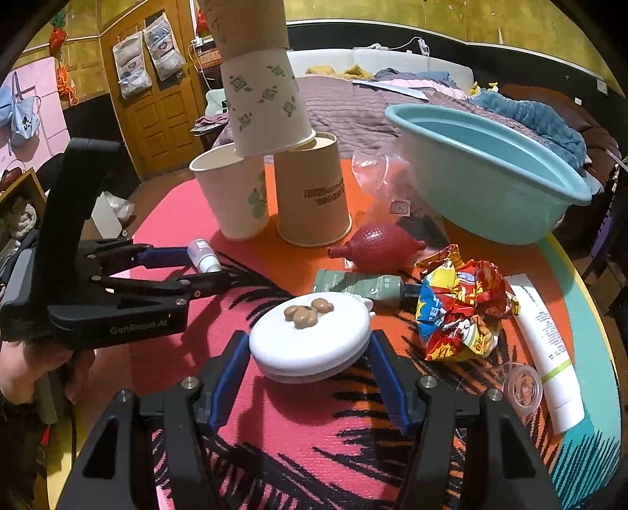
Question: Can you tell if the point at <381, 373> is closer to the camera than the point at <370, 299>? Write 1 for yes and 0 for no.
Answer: 1

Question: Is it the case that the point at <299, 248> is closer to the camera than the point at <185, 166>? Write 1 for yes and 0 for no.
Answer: 1

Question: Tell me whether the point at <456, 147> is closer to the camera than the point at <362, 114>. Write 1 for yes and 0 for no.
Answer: 1

